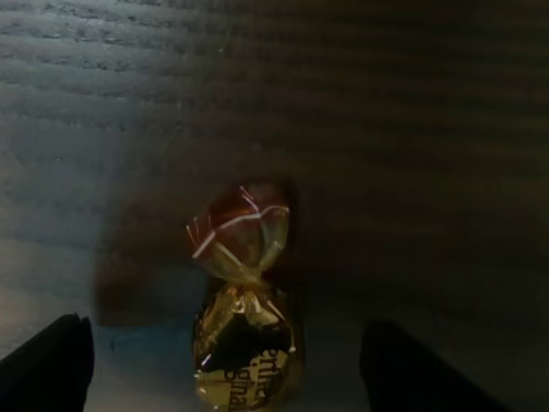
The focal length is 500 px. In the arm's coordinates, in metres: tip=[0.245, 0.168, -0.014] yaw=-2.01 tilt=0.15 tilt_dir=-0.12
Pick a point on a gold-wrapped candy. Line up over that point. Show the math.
Gold-wrapped candy: pixel (244, 307)
Where the gripper would land: (235, 319)
Error right in the picture ≈ 0.002 m
Error up in the picture ≈ 0.010 m
Picture right, in the arm's axes = (cos(yaw), sin(yaw)) = (cos(-2.01), sin(-2.01)) = (-0.425, -0.905)
Picture up, in the arm's axes = (-sin(yaw), cos(yaw)) = (0.905, -0.425)
Move = error right * picture right + error up * picture up = 0.002 * (-0.425, -0.905) + 0.010 * (0.905, -0.425) = (0.008, -0.006) m
Target = tip + move = (0.245, 0.168) + (0.008, -0.006) = (0.253, 0.162) m
Length of the move = sqrt(0.008^2 + (-0.006)^2) = 0.010 m
Lined up before moving (within 0.02 m)? 0.010 < 0.02, so yes
